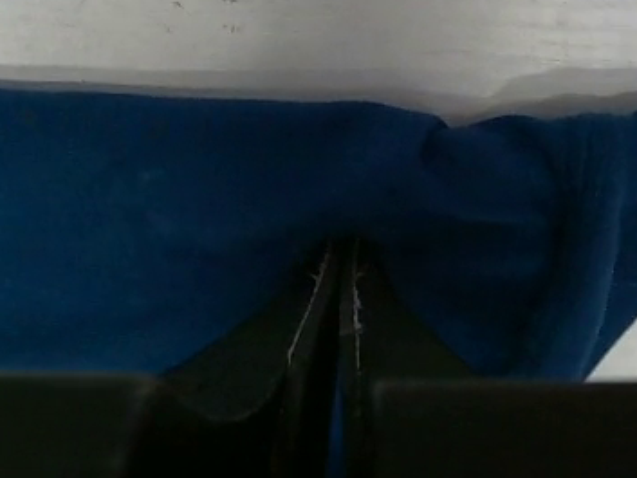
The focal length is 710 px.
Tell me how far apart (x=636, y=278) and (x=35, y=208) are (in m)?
0.123

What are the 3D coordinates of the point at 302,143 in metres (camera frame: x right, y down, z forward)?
(-0.003, -0.018, 0.134)

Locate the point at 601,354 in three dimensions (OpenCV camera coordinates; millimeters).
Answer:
(60, 24, 147)

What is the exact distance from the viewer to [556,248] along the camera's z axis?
13.5cm

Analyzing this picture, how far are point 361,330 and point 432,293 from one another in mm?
51

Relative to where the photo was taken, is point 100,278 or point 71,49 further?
point 100,278

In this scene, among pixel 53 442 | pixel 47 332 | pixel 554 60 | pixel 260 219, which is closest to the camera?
pixel 53 442

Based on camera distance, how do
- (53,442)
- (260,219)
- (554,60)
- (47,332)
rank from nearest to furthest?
(53,442), (554,60), (260,219), (47,332)

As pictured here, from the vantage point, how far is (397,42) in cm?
12.4

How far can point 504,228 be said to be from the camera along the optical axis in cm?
13.6

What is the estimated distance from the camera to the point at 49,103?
0.137 meters

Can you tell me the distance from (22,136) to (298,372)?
0.289 ft

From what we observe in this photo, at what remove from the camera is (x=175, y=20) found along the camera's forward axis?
12.7 cm

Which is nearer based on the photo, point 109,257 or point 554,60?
point 554,60

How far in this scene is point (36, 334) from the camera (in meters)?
0.166

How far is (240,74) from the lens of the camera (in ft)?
0.431

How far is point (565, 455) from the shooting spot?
3.3cm

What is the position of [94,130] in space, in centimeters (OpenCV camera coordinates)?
(-4.3, -2.1, 13.9)

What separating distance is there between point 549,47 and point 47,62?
3.66 inches

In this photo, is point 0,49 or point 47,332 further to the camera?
point 47,332

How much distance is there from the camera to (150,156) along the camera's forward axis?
140 mm

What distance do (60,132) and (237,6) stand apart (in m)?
0.044
